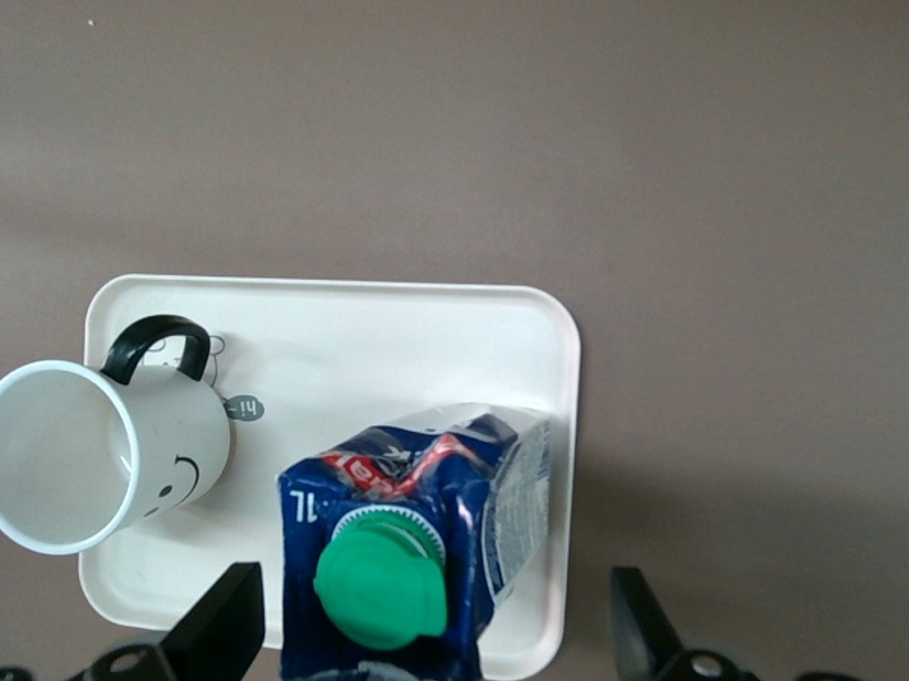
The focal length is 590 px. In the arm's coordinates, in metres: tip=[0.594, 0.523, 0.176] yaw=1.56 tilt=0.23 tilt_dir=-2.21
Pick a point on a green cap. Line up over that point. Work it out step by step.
Green cap: pixel (380, 589)
Spot straight below the gripper: (442, 581)
Gap right in the image ~ -0.009 m
Gap up in the image ~ 0.006 m
Image right, in the arm's axes = (cos(yaw), sin(yaw)) = (cos(1.56), sin(1.56)) = (0.011, 1.000)
Image up, in the arm's axes = (-sin(yaw), cos(yaw)) = (-1.000, 0.011)
Move = gap right * image right + gap up * image up = -0.009 * (0.011, 1.000) + 0.006 * (-1.000, 0.011) = (-0.006, -0.009) m
New position = tip + move = (0.594, 0.523) + (-0.006, -0.009) = (0.588, 0.514) m
Length of the move = sqrt((-0.006)**2 + (-0.009)**2) = 0.011 m
Lined up before the move (within 0.02 m)? 0.011 < 0.02, so yes
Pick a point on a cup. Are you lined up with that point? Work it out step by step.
Cup: pixel (148, 462)
Spot straight below the gripper: (442, 581)
Gap right in the image ~ -0.170 m
Gap up in the image ~ 0.016 m
Image right, in the arm's axes = (cos(yaw), sin(yaw)) = (cos(1.56), sin(1.56)) = (0.011, 1.000)
Image up, in the arm's axes = (-sin(yaw), cos(yaw)) = (-1.000, 0.011)
Move = gap right * image right + gap up * image up = -0.170 * (0.011, 1.000) + 0.016 * (-1.000, 0.011) = (-0.018, -0.170) m
New position = tip + move = (0.594, 0.523) + (-0.018, -0.170) = (0.576, 0.353) m
Length of the move = sqrt((-0.018)**2 + (-0.170)**2) = 0.171 m
Lined up (within 0.02 m)? 0.171 >= 0.02, so no
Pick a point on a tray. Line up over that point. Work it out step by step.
Tray: pixel (316, 361)
Spot straight below the gripper: (442, 581)
Gap right in the image ~ -0.118 m
Gap up in the image ~ 0.067 m
Image right, in the arm's axes = (cos(yaw), sin(yaw)) = (cos(1.56), sin(1.56)) = (0.011, 1.000)
Image up, in the arm's axes = (-sin(yaw), cos(yaw)) = (-1.000, 0.011)
Move = gap right * image right + gap up * image up = -0.118 * (0.011, 1.000) + 0.067 * (-1.000, 0.011) = (-0.068, -0.117) m
New position = tip + move = (0.594, 0.523) + (-0.068, -0.117) = (0.526, 0.406) m
Length of the move = sqrt((-0.068)**2 + (-0.117)**2) = 0.135 m
Lined up before the move (within 0.02 m)? 0.135 >= 0.02, so no
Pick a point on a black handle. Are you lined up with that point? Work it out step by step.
Black handle: pixel (145, 333)
Spot straight below the gripper: (442, 581)
Gap right in the image ~ -0.180 m
Gap up in the image ~ 0.080 m
Image right, in the arm's axes = (cos(yaw), sin(yaw)) = (cos(1.56), sin(1.56)) = (0.011, 1.000)
Image up, in the arm's axes = (-sin(yaw), cos(yaw)) = (-1.000, 0.011)
Move = gap right * image right + gap up * image up = -0.180 * (0.011, 1.000) + 0.080 * (-1.000, 0.011) = (-0.082, -0.179) m
New position = tip + move = (0.594, 0.523) + (-0.082, -0.179) = (0.512, 0.344) m
Length of the move = sqrt((-0.082)**2 + (-0.179)**2) = 0.197 m
Lined up (within 0.02 m)? 0.197 >= 0.02, so no
